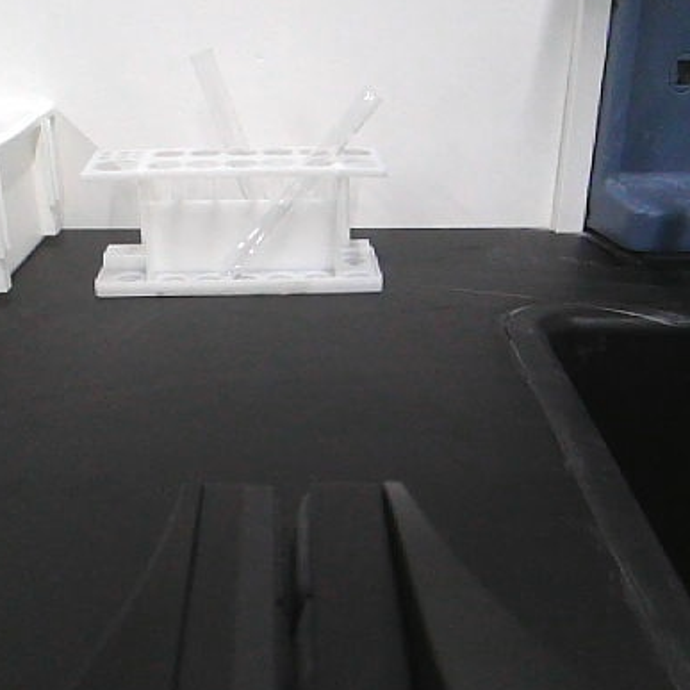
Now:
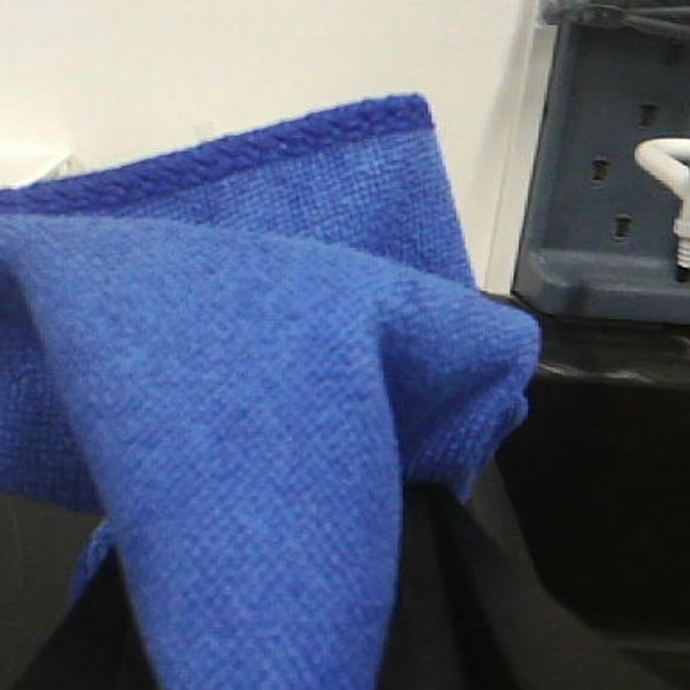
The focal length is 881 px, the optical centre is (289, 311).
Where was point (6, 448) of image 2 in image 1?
moved
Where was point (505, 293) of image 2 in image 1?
[577, 231]
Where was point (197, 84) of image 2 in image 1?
[192, 10]
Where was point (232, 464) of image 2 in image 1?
out of view
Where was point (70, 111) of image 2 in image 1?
[47, 55]
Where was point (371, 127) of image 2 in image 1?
moved
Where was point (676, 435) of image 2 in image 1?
out of view
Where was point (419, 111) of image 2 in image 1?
moved
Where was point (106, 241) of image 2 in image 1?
moved
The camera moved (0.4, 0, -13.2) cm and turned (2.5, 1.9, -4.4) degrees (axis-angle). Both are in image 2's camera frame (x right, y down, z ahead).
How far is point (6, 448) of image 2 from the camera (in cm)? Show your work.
Same point in image 1: it moved, so can't triangulate
Estimated depth ≈ 10.9 cm
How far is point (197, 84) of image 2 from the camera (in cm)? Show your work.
Same point in image 1: (192, 10)
Lens distortion: small
Without the rotation = (192, 10) rotated by (-2.5, -1.9, 4.4) degrees = (186, 44)
Disparity in y = 44 - 84 = -40 px
Pixels from centre = 44 - 311 = -267 px
Depth = (focal length · move down - pixels from centre · move ahead) / disparity = (881 · 0 - (-267) · (-13.2)) / (-40) = (0 - 3524.4) / (-40) = -3524.4 / (-40) = 88.1 cm
